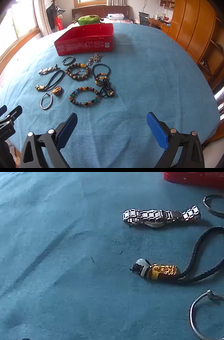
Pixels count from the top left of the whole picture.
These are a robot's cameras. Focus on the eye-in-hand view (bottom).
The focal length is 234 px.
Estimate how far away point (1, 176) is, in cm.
38.2
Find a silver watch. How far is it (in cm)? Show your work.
Location: (160, 217)
Opposite edges: (122, 219), (200, 215)
Size in the image = √((200 - 122)² + (219 - 215)²) = 78 px
Real size ≈ 9.3 cm
Depth = focal length × real size / size in the image = 234 × 9.3 / 78 = 27.9 cm
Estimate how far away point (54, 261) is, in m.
0.24
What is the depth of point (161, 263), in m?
0.24
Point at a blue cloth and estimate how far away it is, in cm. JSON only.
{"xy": [19, 256], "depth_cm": 24.8}
